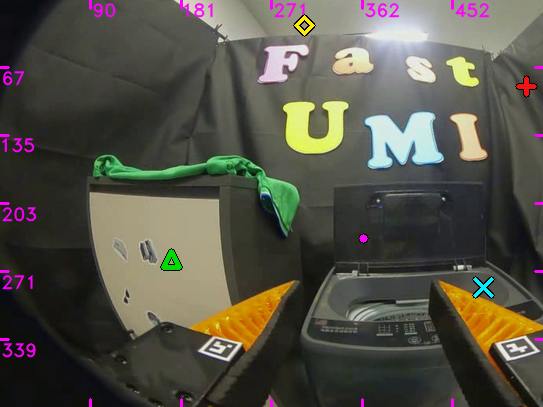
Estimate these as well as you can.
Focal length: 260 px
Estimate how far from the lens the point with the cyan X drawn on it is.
0.397 m
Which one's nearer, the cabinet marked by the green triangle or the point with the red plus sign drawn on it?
the cabinet marked by the green triangle
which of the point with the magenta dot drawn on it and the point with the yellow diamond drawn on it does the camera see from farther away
the point with the yellow diamond drawn on it
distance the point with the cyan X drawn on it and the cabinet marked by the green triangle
0.605 m
